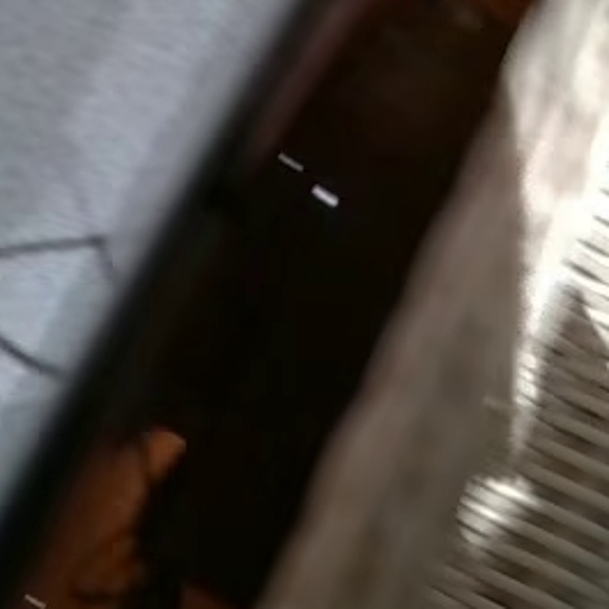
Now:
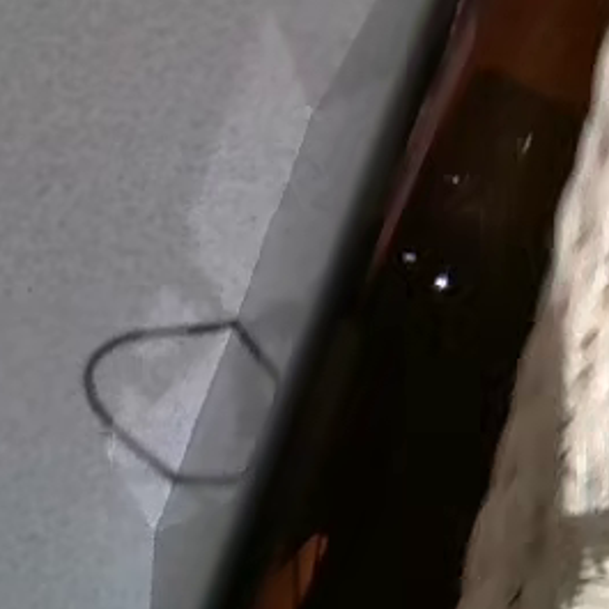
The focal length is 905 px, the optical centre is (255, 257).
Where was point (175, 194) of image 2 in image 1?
[81, 50]
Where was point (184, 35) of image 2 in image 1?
out of view
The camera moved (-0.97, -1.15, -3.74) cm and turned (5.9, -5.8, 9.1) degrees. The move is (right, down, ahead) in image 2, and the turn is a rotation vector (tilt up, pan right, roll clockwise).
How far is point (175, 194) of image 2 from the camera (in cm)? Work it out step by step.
In image 1: (81, 50)
Lens distortion: small
Corrected for the turn = (81, 50) rotated by (-5.9, 5.8, -9.1) degrees = (154, 170)
Parallax in y = 170 − 194 = -24 px
Pixels from centre = 170 − 257 = -87 px
Depth = (focal length × move down − pixels from centre × move ahead) ÷ parallax = (905 × (-1.15) − (-87) × (-3.74)) ÷ (-24) = (-1040.75 − 325.38) ÷ (-24) = -1366.13 ÷ (-24) = 56.9 cm
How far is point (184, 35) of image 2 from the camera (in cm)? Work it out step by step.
In image 1: out of view, so can't triangulate
Estimated depth ≈ 58.5 cm
